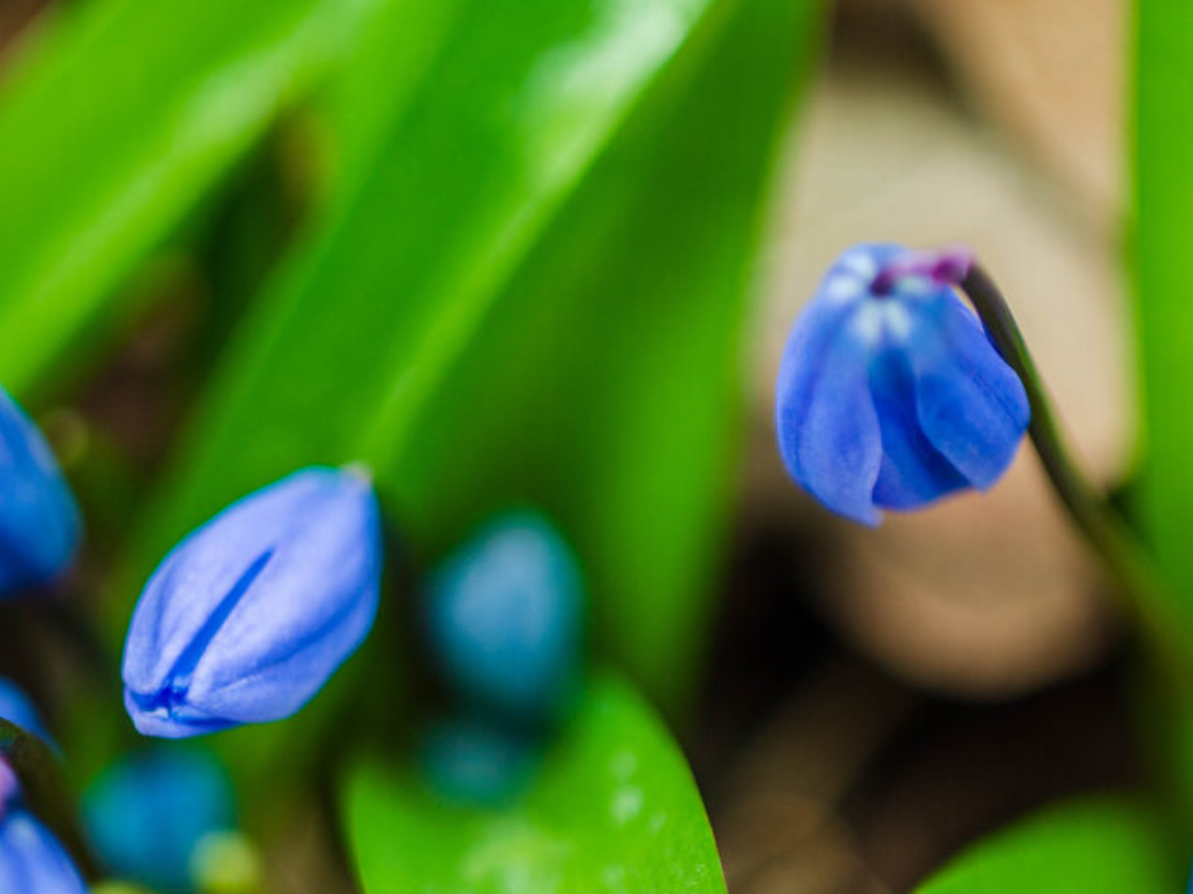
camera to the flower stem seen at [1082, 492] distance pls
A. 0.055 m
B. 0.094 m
B. 0.094 m

